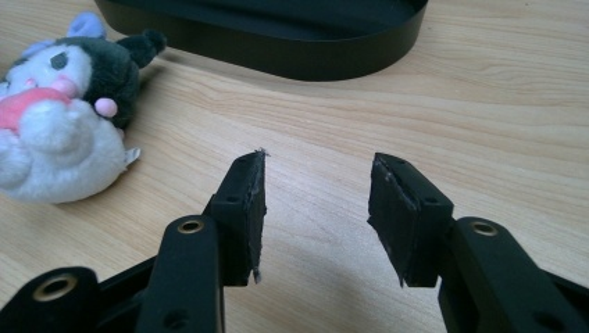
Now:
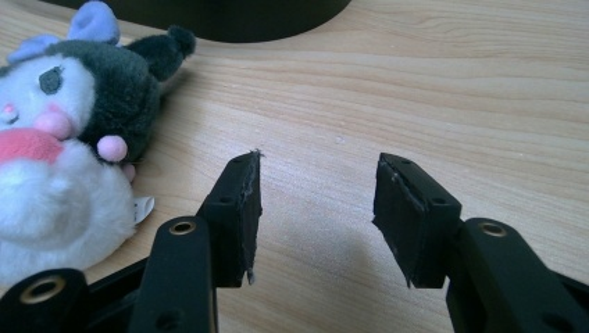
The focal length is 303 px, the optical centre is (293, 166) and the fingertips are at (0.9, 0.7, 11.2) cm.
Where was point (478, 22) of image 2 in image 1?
[540, 71]
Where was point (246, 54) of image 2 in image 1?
[318, 92]
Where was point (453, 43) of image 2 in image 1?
[517, 90]
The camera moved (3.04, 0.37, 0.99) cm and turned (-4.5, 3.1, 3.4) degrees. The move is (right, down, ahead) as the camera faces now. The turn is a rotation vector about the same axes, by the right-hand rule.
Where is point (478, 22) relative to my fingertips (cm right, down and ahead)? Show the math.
Match in image 1: (540, 71)
Lens distortion: small
Without the rotation = (540, 71) rotated by (4.5, -3.1, -3.4) degrees = (514, 35)
Parallax in x = 514 - 478 = 36 px
Pixels from centre = 514 - 293 = 221 px
Depth = (focal length × move right - pixels from centre × move ahead) / parallax = (303 × 3.04 - 221 × 0.99) / 36 = (921.12 - 218.79) / 36 = 702.33 / 36 = 19.5 cm
Right of the camera = (x - centre x) × depth / focal length = (478 - 293) × 19.5 / 303 = 11.9 cm
Down from the camera = (y - centre y) × depth / focal length = (22 - 166) × 19.5 / 303 = -9.3 cm
From the fingertips = (right, down, depth) - fingertips = (11.9, -9.3, 19.5) - (0.9, 0.7, 11.2) = (11.0, -10.0, 8.3) cm
Would closing now pinch that exact spot? no
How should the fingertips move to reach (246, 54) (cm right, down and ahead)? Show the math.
Match in image 1: (318, 92)
Lens distortion: small
Without the rotation = (318, 92) rotated by (4.5, -3.1, -3.4) degrees = (297, 66)
Parallax in x = 297 - 246 = 51 px
Pixels from centre = 297 - 293 = 4 px
Depth = (focal length × move right - pixels from centre × move ahead) / parallax = (303 × 3.04 - 4 × 0.99) / 51 = (921.12 - 3.96) / 51 = 917.16 / 51 = 18.0 cm
Right of the camera = (x - centre x) × depth / focal length = (246 - 293) × 18.0 / 303 = -2.8 cm
Down from the camera = (y - centre y) × depth / focal length = (54 - 166) × 18.0 / 303 = -6.7 cm
From the fingertips = (right, down, depth) - fingertips = (-2.8, -6.7, 18.0) - (0.9, 0.7, 11.2) = (-3.7, -7.4, 6.8) cm
Would closing now pinch that exact spot? no
